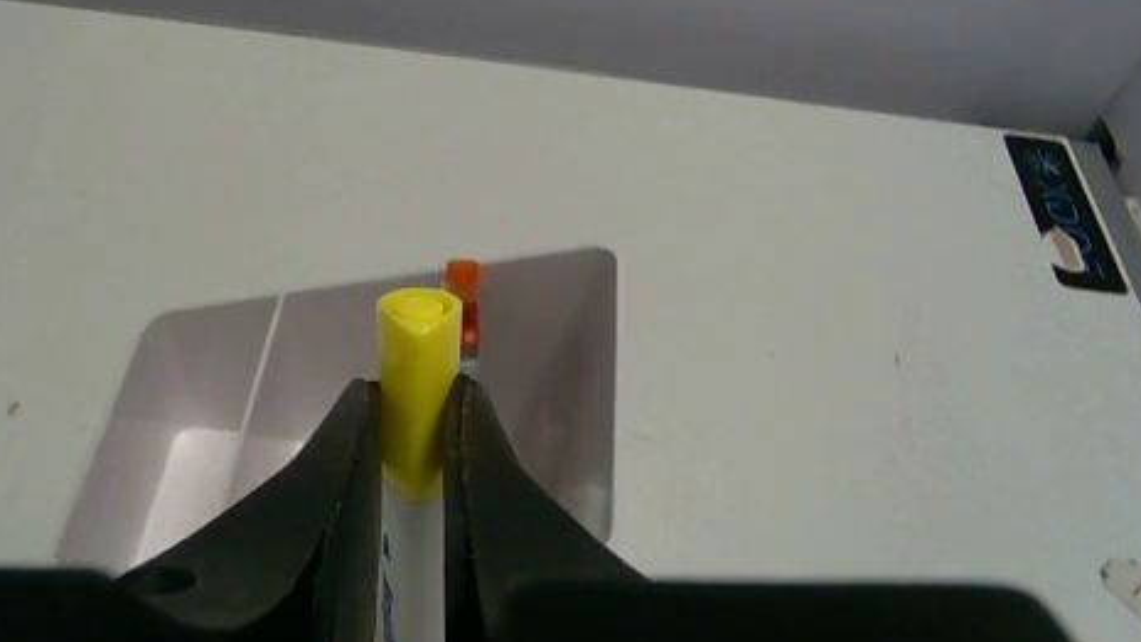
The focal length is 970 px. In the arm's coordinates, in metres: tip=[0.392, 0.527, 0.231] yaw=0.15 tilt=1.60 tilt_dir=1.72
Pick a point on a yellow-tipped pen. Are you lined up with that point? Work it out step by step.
Yellow-tipped pen: at (416, 345)
Spot straight below the gripper: (419, 404)
Offset right in the image ≈ -0.002 m
Offset up in the image ≈ 0.001 m
Image right, in the arm's axes = (cos(yaw), sin(yaw)) = (cos(0.15), sin(0.15)) = (0.989, 0.149)
Image up, in the arm's axes = (-sin(yaw), cos(yaw)) = (-0.149, 0.989)
Move = offset right × image right + offset up × image up = -0.002 × (0.989, 0.149) + 0.001 × (-0.149, 0.989) = (-0.002, 0.001) m
Goal = tip + move = (0.392, 0.527) + (-0.002, 0.001) = (0.390, 0.528) m
Length of the move = √((-0.002)² + 0.001²) = 0.002 m
Lined up (within 0.02 m)? 0.002 < 0.02, so yes
